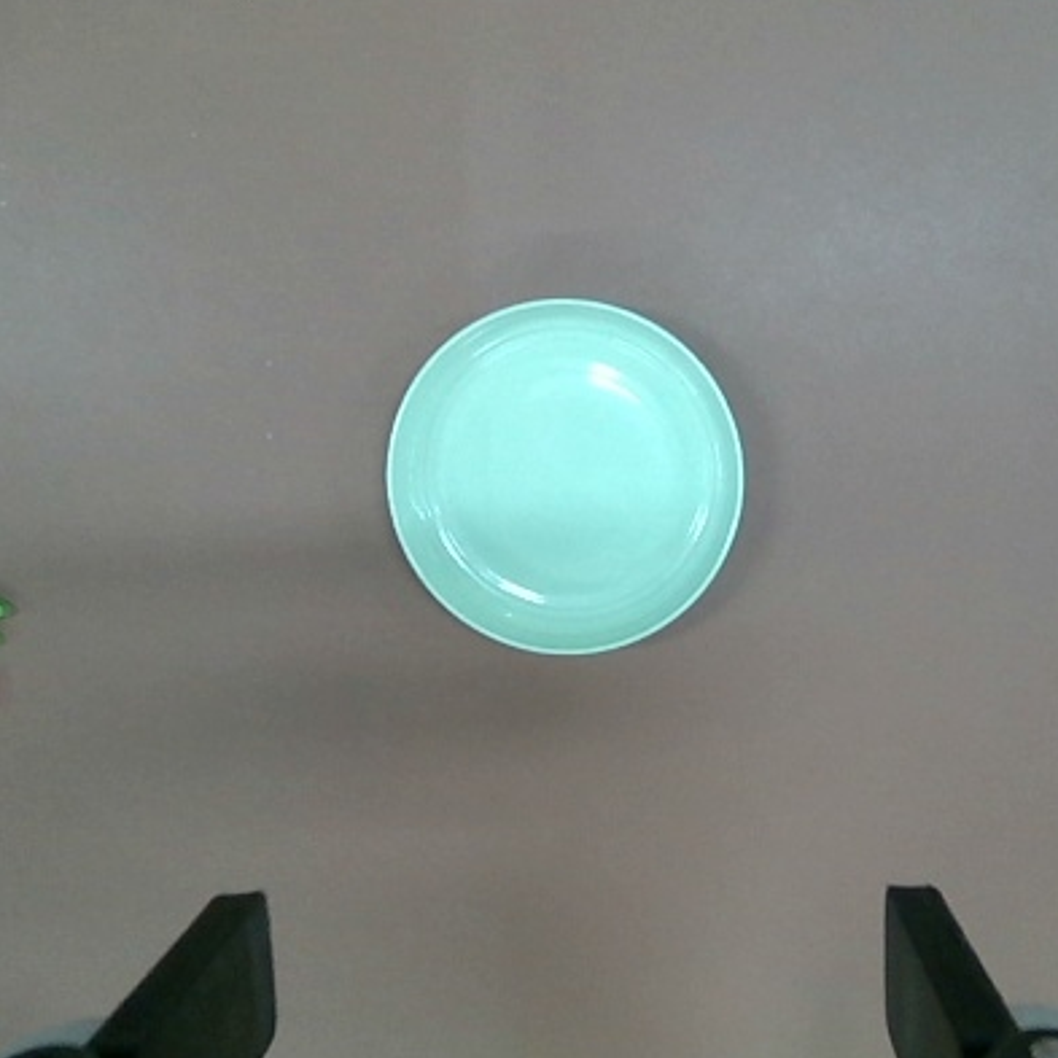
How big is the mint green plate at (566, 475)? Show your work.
Real size ≈ 20.0 cm
Edges: (386, 477), (744, 477)
Size in the image = 744 - 386 = 358 px
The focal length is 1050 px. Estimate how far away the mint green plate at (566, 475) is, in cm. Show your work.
Distance from the camera = focal length × real size / size in the image = 1050 × 20.0 / 358 = 58.7 cm
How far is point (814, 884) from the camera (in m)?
0.636
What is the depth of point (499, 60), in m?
0.570
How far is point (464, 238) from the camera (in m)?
0.585
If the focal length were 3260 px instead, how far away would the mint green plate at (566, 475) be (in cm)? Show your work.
Distance from the camera = focal length × real size / size in the image = 3260 × 20.0 / 358 = 182.1 cm
